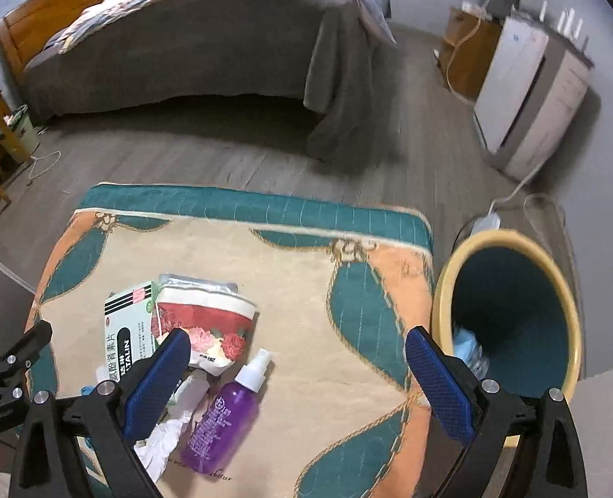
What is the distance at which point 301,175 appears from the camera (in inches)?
26.49

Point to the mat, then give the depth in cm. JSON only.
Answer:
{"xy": [301, 256], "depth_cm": 27.7}

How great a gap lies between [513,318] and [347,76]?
603 millimetres

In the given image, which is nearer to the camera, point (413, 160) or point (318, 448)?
point (318, 448)

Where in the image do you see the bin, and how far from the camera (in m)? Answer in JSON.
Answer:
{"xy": [506, 317], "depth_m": 0.342}

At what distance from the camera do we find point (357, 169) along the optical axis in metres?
0.696

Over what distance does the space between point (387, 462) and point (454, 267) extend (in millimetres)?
198

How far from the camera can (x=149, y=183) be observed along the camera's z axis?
25.63 inches

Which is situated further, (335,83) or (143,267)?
(335,83)

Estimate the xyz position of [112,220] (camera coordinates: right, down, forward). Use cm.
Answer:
(-26.1, -4.1, 29.2)

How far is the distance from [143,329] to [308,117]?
0.815 meters

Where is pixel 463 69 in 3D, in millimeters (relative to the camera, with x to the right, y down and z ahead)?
(821, -939, 979)

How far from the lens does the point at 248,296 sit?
0.840 feet

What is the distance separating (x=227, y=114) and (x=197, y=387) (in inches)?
34.69

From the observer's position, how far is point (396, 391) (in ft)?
0.674

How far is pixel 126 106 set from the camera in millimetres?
773

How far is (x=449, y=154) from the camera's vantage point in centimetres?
77.7

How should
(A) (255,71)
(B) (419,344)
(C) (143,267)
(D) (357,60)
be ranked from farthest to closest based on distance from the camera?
(A) (255,71)
(D) (357,60)
(C) (143,267)
(B) (419,344)

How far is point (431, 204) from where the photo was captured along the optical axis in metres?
0.647
